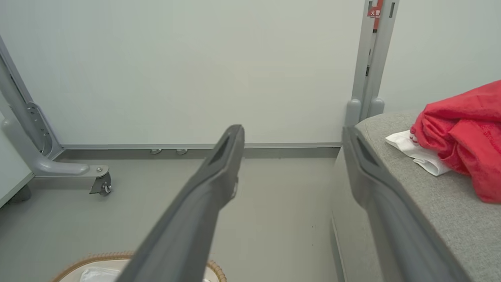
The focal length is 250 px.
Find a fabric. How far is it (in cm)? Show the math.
Pixel: (399, 139)
Edge pixels: (394, 133), (446, 171)
Size in the image = √((446 - 394)² + (171 - 133)²) = 64 px
True size ≈ 9.4 cm
Depth = focal length × true size / size in the image = 250 × 9.4 / 64 = 36.7 cm
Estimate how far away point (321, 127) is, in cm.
81.2
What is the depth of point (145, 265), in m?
0.06
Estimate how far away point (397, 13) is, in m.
0.63
